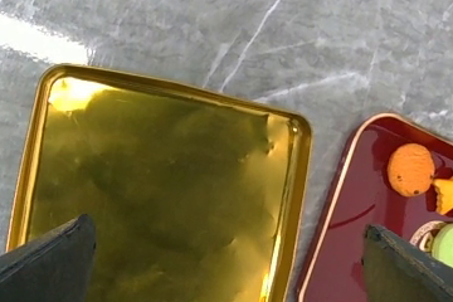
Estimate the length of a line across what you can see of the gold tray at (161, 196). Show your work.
Physical span ≈ 18.4 cm
Endpoints: (12, 204), (295, 253)
Span in the image = sqrt((295 - 12)^2 + (253 - 204)^2) = 287 px
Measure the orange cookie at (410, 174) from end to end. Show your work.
Physical span ≈ 4.0 cm
Endpoints: (410, 144), (410, 196)
Span in the image = 196 - 144 = 52 px
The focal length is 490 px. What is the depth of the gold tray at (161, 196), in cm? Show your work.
Distance from the camera = focal length * physical span / span in the image = 490 * 18.4 / 287 = 31.4 cm
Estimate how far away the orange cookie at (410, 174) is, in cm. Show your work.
Distance from the camera = focal length * physical span / span in the image = 490 * 4.0 / 52 = 37.7 cm
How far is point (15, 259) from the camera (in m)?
0.108
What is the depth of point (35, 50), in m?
0.280
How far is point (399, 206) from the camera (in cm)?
38.1
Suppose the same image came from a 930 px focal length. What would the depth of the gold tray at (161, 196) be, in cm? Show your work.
Distance from the camera = focal length * physical span / span in the image = 930 * 18.4 / 287 = 59.6 cm
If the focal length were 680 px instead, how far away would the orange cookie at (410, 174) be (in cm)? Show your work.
Distance from the camera = focal length * physical span / span in the image = 680 * 4.0 / 52 = 52.3 cm
